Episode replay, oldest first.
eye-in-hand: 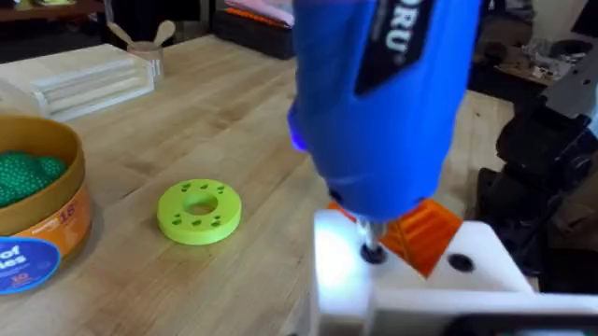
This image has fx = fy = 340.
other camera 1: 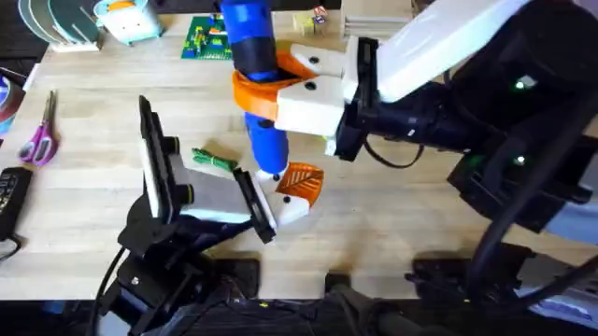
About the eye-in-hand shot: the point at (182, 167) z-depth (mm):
445
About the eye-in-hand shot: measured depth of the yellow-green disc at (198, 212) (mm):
379
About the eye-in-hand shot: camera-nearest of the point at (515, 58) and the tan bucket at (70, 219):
tan bucket at (70, 219)
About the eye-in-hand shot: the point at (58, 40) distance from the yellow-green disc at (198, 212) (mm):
3031
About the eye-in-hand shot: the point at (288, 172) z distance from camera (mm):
471
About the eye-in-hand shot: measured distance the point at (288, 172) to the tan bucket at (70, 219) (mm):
262
